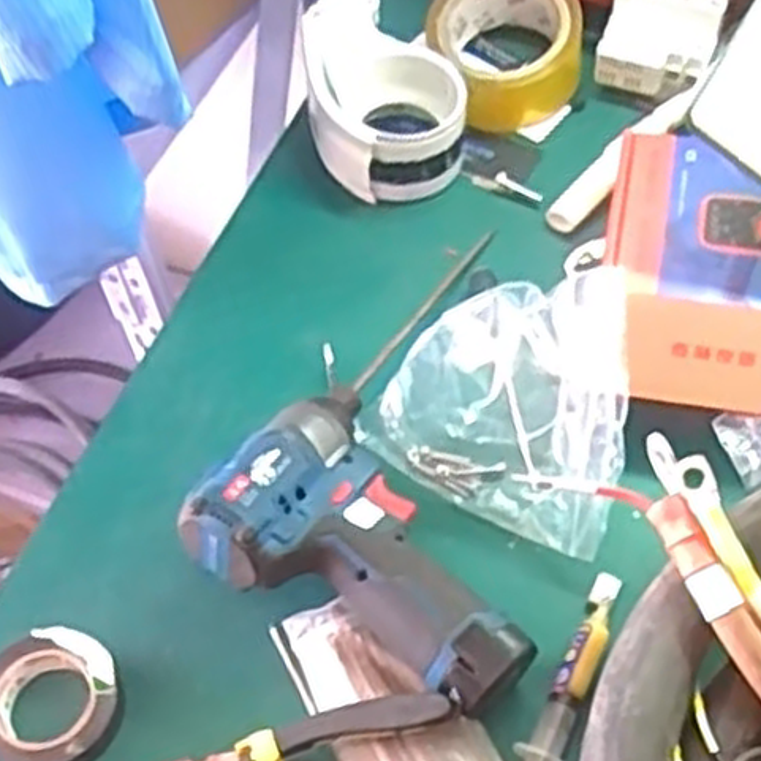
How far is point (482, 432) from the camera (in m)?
0.562
